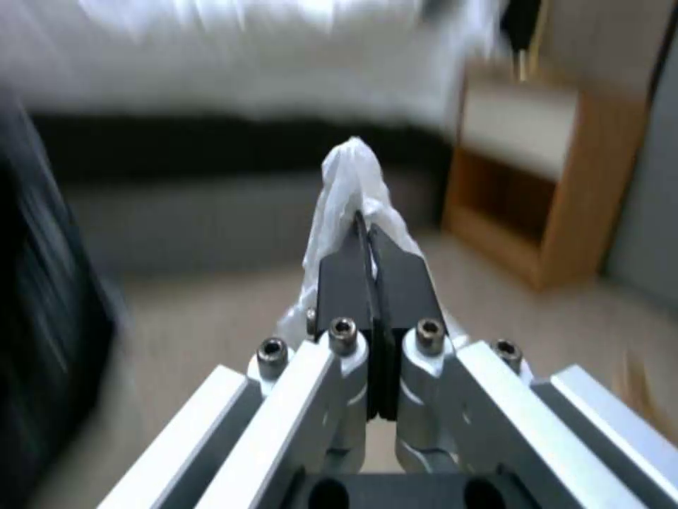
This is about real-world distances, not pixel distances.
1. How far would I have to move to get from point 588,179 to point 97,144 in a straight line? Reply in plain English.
Going straight from point 588,179 to point 97,144 covers 109.6 cm.
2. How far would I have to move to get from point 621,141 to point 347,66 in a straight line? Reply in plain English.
Going straight from point 621,141 to point 347,66 covers 70.8 cm.
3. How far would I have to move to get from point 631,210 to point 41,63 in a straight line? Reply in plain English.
Going straight from point 631,210 to point 41,63 covers 142.6 cm.
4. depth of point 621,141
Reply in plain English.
Along the camera's viewing axis, point 621,141 is 86.8 cm out.
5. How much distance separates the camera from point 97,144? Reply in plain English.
The estimated depth of point 97,144 from the camera is 63.6 cm.
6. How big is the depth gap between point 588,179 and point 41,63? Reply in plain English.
The additional distance from the camera to point 588,179, beyond point 41,63, is 31.6 cm.
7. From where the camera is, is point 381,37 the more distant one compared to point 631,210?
No.
